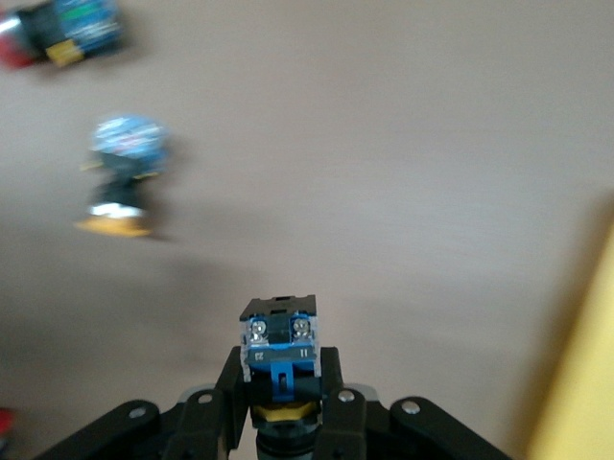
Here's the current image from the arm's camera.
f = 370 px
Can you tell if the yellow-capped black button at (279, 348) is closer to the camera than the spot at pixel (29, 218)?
yep

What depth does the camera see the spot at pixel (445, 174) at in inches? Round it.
~11 in

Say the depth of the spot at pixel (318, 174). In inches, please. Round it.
~11 in

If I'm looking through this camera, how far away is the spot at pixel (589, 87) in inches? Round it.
~11 in

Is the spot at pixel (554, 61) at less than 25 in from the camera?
yep

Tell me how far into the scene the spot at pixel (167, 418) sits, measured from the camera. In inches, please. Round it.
~5 in

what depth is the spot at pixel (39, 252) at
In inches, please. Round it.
~10 in

